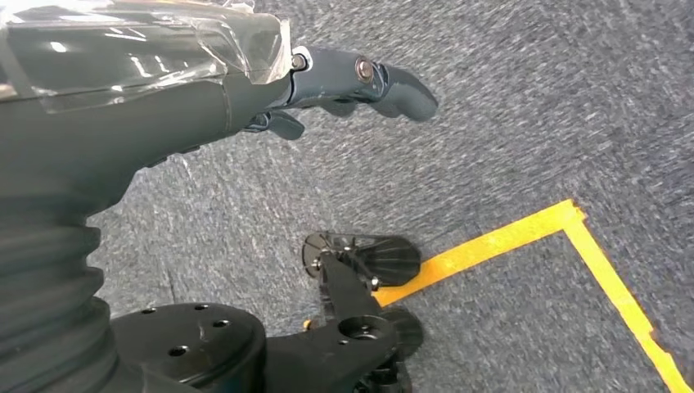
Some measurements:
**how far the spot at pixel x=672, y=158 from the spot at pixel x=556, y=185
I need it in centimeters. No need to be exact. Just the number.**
15

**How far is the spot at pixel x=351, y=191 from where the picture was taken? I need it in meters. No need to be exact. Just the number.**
0.62

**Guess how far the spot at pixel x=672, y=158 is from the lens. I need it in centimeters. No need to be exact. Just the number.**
50

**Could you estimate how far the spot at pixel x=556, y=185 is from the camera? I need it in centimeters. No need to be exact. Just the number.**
54

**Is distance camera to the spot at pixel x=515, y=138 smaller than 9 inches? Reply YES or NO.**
NO

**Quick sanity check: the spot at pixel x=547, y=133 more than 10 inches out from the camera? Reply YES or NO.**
YES

